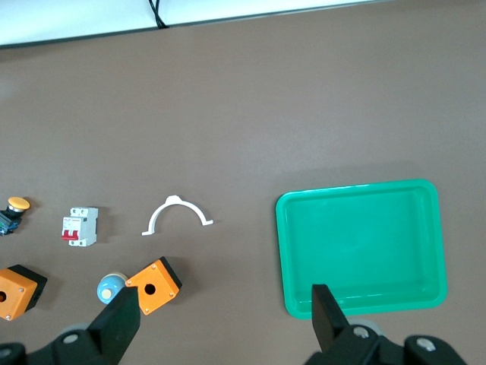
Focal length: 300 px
how wide would u say the green tray is
A rough figure will do. 33 cm
How much distance separates the camera from the green tray? A rough figure will do. 62 cm
